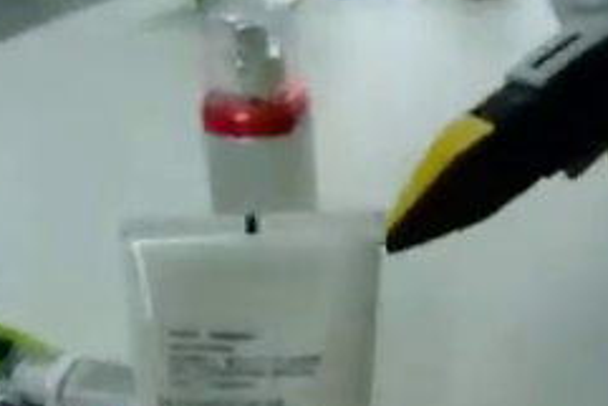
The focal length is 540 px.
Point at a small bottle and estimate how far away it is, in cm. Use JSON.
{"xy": [258, 109], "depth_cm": 19.5}
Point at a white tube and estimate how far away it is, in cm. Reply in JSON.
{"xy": [253, 319], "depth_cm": 11.6}
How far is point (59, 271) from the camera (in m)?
0.347
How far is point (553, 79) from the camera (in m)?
0.148
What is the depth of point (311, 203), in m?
0.226
